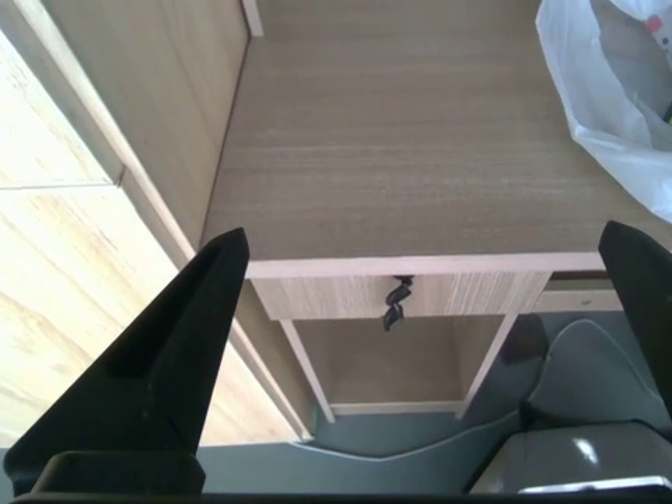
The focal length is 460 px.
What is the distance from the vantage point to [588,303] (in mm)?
472

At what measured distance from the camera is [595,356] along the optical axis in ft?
3.259

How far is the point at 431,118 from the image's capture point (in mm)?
466

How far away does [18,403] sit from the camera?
70.9 centimetres

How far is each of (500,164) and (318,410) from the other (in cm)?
74.6

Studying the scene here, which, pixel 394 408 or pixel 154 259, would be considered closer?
pixel 154 259

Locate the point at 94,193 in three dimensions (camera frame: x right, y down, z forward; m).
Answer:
(-0.148, -0.035, 0.300)

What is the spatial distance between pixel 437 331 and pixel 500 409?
0.222 m

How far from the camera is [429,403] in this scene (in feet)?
2.959

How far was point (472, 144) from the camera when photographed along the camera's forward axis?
441 millimetres

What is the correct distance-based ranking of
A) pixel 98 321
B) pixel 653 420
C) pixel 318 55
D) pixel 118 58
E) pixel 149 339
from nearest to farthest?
pixel 149 339 < pixel 118 58 < pixel 98 321 < pixel 318 55 < pixel 653 420

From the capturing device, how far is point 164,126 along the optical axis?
34.2cm

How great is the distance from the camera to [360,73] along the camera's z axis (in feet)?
1.688

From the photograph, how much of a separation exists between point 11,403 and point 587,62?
0.880m

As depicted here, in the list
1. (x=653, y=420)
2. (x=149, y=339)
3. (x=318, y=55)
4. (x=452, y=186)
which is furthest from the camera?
(x=653, y=420)

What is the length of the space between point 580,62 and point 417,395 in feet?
2.157

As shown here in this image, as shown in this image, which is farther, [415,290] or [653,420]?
[653,420]

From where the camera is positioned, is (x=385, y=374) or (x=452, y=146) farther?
(x=385, y=374)

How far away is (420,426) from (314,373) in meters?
0.370

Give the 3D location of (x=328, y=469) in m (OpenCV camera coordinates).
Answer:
(-0.015, 0.447, 0.944)

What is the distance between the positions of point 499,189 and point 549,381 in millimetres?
739

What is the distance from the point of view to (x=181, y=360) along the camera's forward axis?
0.302 ft

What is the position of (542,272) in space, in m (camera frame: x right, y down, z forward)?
(0.194, 0.020, 0.419)
